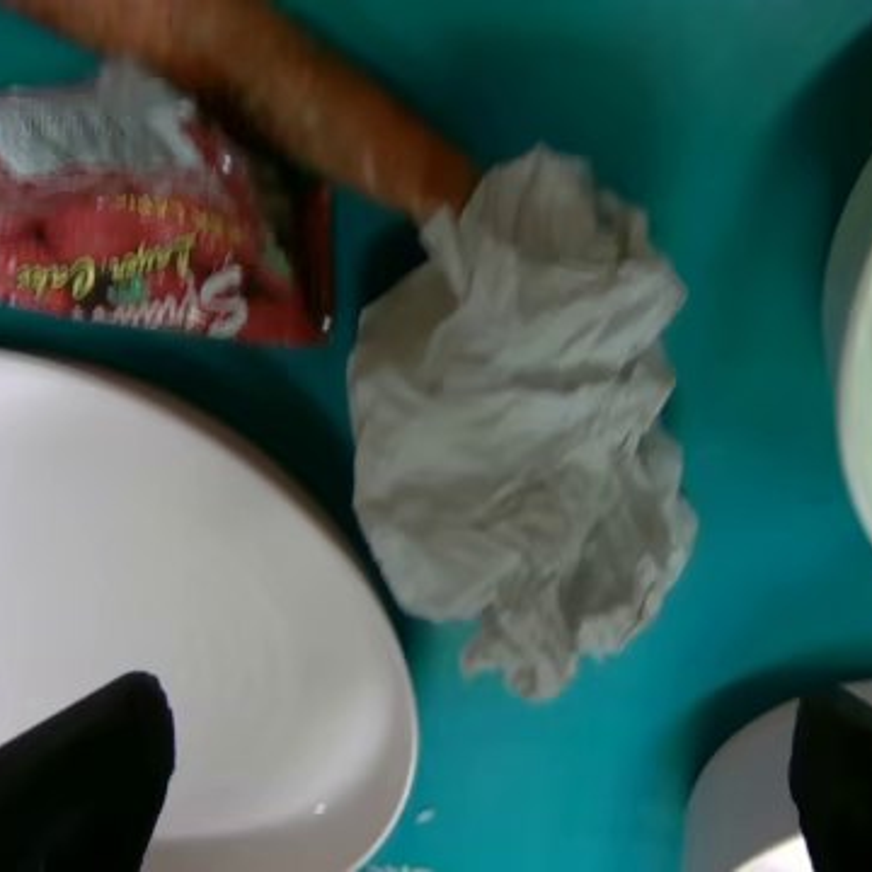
Is less or more of the pink-white plate seen at (1, 536) found on the photo's left half than on its right half? more
A gripper heading camera-right to come level with the red snack wrapper halts here. Which error is this, overshot or stopped short? overshot
